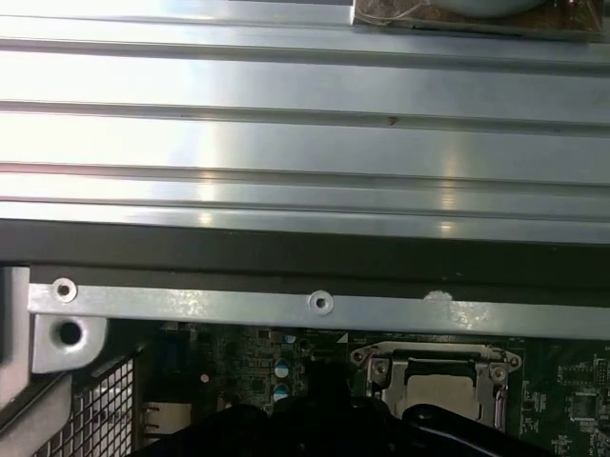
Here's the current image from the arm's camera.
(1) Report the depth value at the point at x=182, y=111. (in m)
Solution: It's 0.244 meters away.
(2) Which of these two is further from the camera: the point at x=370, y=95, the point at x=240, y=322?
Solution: The point at x=370, y=95.
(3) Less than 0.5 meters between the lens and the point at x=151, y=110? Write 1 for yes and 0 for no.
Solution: 1
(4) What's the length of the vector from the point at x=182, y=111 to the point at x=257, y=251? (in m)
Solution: roughly 0.203 meters
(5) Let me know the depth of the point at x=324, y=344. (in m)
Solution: It's about 0.227 meters away.
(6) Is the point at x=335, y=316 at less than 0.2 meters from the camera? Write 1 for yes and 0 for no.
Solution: 1
